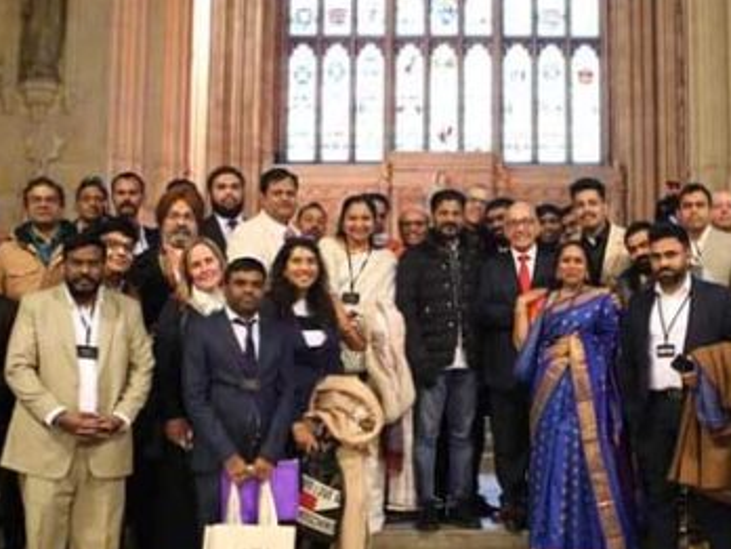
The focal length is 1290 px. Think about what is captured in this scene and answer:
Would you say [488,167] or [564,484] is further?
[488,167]

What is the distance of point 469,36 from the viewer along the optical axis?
20.7m

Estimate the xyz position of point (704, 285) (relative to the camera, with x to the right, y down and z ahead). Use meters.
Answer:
(1.59, 0.05, 5.98)

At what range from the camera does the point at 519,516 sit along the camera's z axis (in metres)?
7.00

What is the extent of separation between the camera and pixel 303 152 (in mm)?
20537

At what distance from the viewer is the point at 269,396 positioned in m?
5.64

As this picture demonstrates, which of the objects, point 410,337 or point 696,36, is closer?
point 410,337

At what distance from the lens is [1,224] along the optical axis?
17.2 metres

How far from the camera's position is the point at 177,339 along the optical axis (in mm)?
5948

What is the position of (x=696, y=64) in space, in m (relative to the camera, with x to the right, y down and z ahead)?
(4.34, -2.75, 16.69)

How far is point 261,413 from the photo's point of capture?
5.61 metres

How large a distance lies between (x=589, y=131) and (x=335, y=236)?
13788 mm

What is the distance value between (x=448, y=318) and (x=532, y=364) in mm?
587

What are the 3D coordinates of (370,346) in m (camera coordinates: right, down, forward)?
(0.03, 0.37, 6.80)

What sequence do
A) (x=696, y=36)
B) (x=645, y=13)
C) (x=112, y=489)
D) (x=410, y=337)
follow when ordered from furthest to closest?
1. (x=645, y=13)
2. (x=696, y=36)
3. (x=410, y=337)
4. (x=112, y=489)

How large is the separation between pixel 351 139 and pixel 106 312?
598 inches

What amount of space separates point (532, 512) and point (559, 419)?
0.47m

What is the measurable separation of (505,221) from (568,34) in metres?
14.0

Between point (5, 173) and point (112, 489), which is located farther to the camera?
point (5, 173)

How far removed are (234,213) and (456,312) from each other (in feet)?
4.53

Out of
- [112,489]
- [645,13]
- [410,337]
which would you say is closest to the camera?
[112,489]

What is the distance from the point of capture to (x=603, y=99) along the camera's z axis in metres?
20.3

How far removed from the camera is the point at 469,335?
7.00 m
